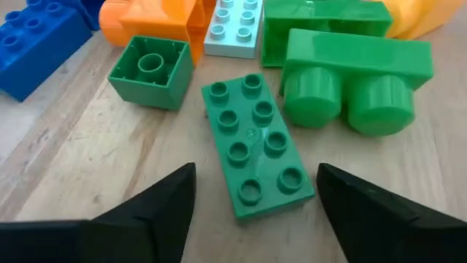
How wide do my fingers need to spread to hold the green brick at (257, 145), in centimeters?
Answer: About 3.1 centimeters across.
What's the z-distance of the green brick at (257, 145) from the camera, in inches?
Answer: Roughly 4.0 inches.
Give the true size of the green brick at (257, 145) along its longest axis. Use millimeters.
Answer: Looks like 63 millimeters.
